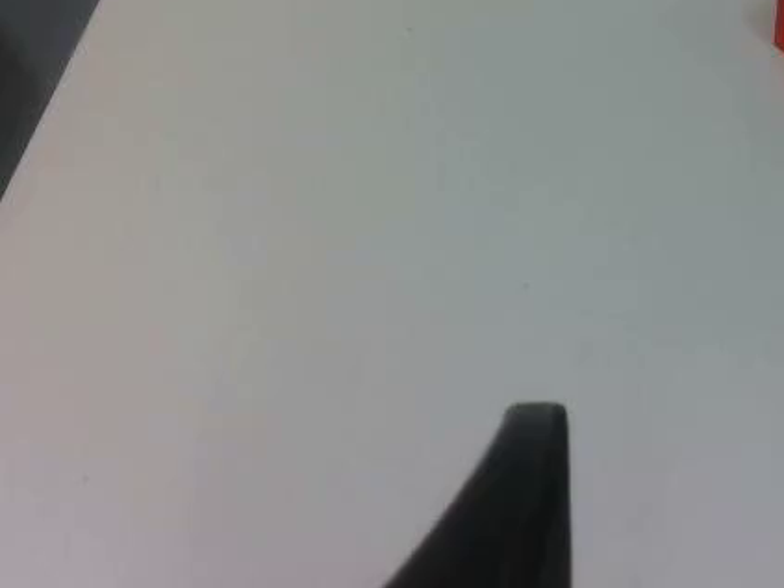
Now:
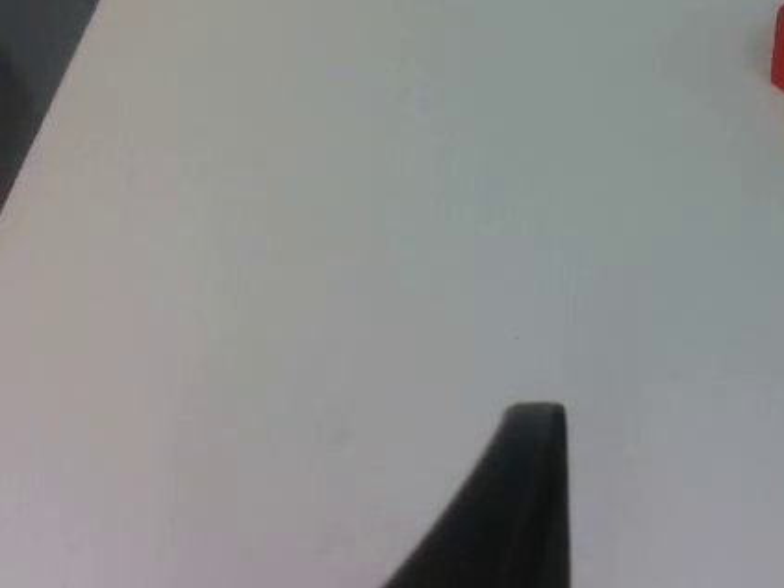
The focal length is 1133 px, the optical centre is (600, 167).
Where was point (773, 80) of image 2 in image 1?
[777, 44]
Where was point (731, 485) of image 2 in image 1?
[738, 425]
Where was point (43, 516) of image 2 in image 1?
[53, 459]
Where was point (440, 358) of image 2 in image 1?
[448, 308]
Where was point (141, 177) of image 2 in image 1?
[152, 139]
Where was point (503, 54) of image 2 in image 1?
[509, 22]
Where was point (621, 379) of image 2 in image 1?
[629, 326]
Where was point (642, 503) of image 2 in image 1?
[650, 443]
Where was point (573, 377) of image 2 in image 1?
[581, 325]
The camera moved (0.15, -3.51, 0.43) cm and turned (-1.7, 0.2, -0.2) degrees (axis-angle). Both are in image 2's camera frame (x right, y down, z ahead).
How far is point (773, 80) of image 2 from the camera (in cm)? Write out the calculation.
Same point in image 1: (777, 44)
Lens distortion: small
With the camera's turn undone = (777, 44) rotated by (1.7, -0.2, 0.2) degrees = (774, 11)
Parallax in y = 11 - 80 = -69 px
Pixels from centre = 11 - 167 = -156 px
Depth = (focal length * move down - pixels from centre * move ahead) / parallax = (1133 * (-3.51) - (-156) * 0.43) / (-69) = (-3976.83 - (-67.08)) / (-69) = -3909.75 / (-69) = 56.7 cm
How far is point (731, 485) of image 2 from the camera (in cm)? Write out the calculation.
Same point in image 1: (738, 425)
Lens distortion: small
With the camera's turn undone = (738, 425) rotated by (1.7, -0.2, 0.2) degrees = (732, 390)
Parallax in y = 390 - 485 = -95 px
Pixels from centre = 390 - 167 = 223 px
Depth = (focal length * move down - pixels from centre * move ahead) / parallax = (1133 * (-3.51) - 223 * 0.43) / (-95) = (-3976.83 - 95.89) / (-95) = -4072.72 / (-95) = 42.9 cm
